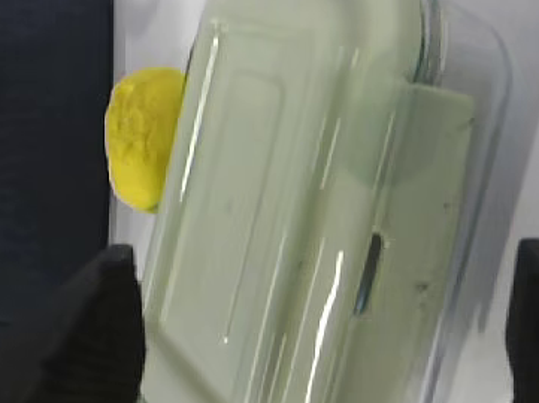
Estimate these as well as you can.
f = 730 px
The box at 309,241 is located 1.6 inches from the end effector's fingertips.
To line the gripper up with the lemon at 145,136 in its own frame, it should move 2.8 inches to the left and 2.1 inches down.
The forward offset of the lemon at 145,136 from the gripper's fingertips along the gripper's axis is 7.2 inches.
